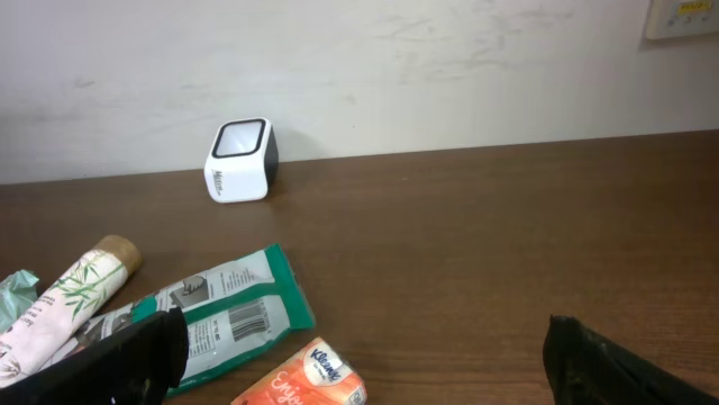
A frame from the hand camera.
Planning a pinch grasp on the small barcode at <248, 314>: how wide is it? I need it in inches. Digits only. Answer: 1.2
Tell which is farther away: the orange packet at <316, 380> or the small barcode at <248, 314>. Answer: small barcode
Measure the straight-line distance from the orange packet at <316, 380> to the small barcode at <248, 314>. I need it in inches. Digits only. Answer: 4.3
